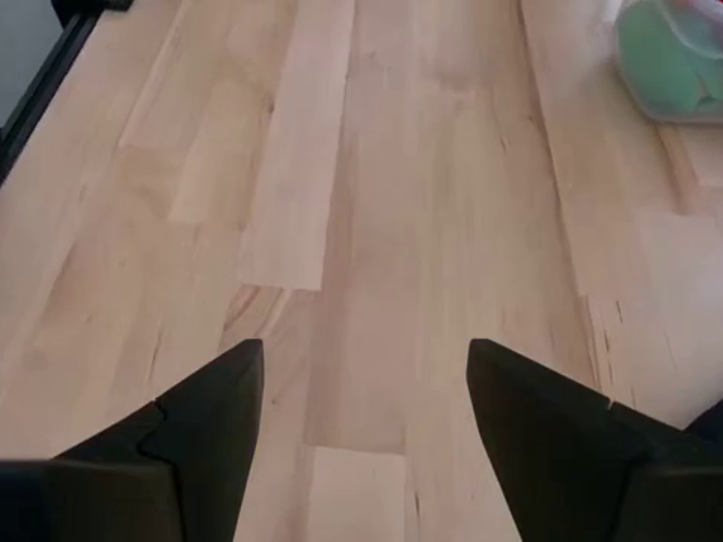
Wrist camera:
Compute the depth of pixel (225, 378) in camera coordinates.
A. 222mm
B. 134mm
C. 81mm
C
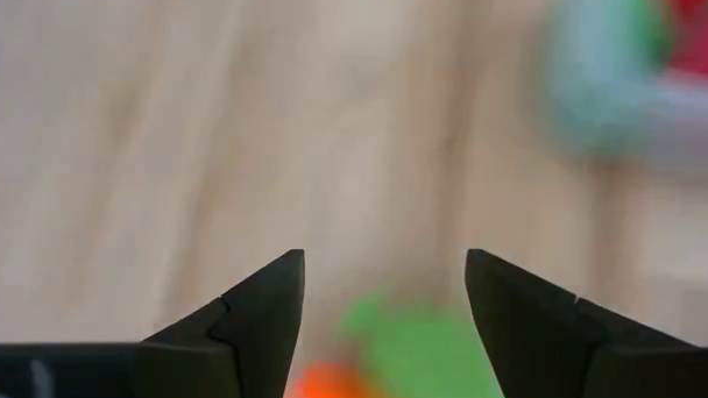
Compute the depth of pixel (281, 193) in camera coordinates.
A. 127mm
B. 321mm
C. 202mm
C
